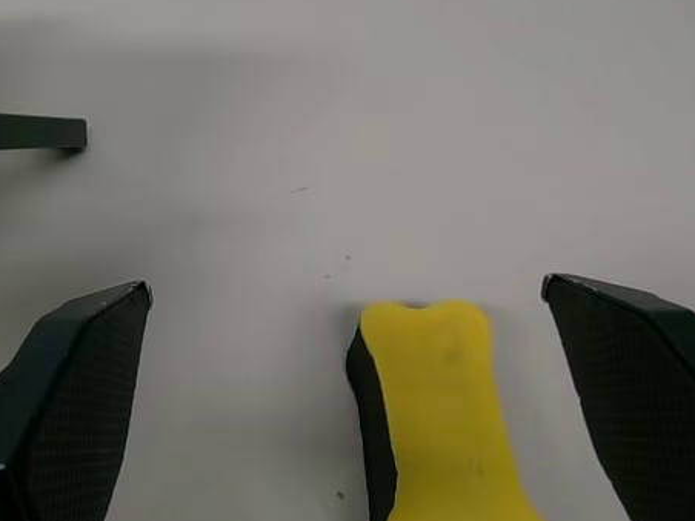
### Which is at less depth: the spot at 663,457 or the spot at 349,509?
The spot at 663,457

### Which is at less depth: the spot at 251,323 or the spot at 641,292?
The spot at 641,292

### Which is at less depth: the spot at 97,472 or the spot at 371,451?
The spot at 97,472

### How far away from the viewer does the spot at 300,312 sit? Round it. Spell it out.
Seventeen centimetres

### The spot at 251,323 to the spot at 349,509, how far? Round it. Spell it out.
Five centimetres

